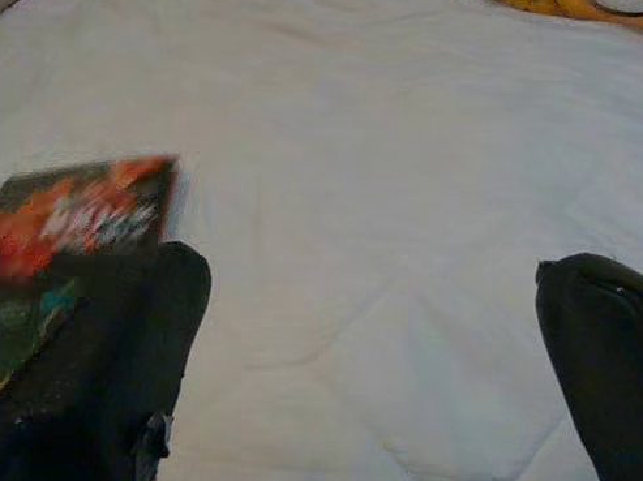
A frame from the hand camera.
Prompt: how much behind the book near (30, 260) is the surface at (26, 82)
Use millimetres. Tell me briefly.
Response: About 248mm.

Prompt: Is it the surface at (500, 121) or the surface at (33, 7) that's farther from the camera? Tell me briefly.
Response: The surface at (33, 7) is the more distant one.

Prompt: Depth estimate for the surface at (517, 260), please. Use millimetres. Tell me briefly.
Response: 349mm from the camera.

